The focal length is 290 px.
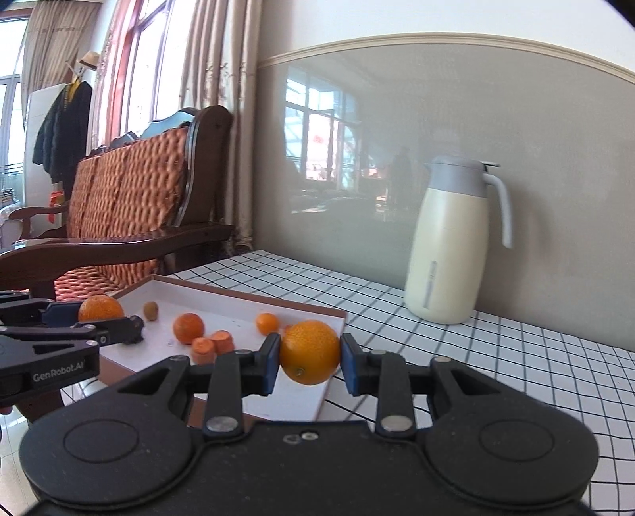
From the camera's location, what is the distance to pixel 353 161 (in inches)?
25.16

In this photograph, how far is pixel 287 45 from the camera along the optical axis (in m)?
0.68

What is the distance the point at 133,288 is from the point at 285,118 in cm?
56.9

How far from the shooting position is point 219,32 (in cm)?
67.4

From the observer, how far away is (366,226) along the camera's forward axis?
2.151ft

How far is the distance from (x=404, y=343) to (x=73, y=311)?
40.1 centimetres

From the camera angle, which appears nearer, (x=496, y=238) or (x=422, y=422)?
(x=422, y=422)

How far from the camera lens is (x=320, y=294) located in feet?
1.82

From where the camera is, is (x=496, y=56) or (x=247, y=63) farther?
(x=247, y=63)

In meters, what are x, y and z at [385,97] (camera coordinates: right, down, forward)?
(0.164, -0.377, 0.555)

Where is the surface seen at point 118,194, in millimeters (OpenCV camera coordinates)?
(-755, -297, 966)

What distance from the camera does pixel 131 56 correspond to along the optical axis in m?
1.41

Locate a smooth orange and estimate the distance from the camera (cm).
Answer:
(310, 351), 12.6 cm

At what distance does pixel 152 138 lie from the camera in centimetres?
81.5

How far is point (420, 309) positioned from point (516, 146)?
1.202ft

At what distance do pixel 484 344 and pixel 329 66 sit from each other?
69.2 centimetres

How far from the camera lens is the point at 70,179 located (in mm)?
1618

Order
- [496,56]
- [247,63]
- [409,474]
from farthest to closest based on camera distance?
1. [247,63]
2. [496,56]
3. [409,474]
